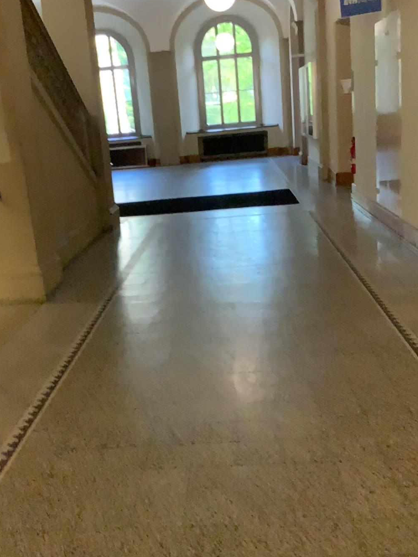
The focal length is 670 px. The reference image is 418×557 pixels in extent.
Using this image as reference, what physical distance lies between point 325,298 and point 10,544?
3060mm

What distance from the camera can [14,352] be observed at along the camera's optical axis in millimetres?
4385

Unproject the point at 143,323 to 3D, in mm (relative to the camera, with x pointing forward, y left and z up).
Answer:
(4728, 466, -322)

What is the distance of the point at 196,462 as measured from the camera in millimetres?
2862

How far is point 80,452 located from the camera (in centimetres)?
300

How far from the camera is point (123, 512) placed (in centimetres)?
253

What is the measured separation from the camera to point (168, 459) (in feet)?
9.51

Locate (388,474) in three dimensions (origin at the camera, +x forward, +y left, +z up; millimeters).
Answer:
(2645, -696, -764)

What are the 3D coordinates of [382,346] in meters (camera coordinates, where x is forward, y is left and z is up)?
(3.96, -1.01, -0.39)

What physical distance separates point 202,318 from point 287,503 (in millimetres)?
2322

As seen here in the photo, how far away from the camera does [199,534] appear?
2.37m

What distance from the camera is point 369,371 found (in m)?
3.64

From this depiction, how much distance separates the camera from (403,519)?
2.37 m

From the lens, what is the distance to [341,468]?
272 cm
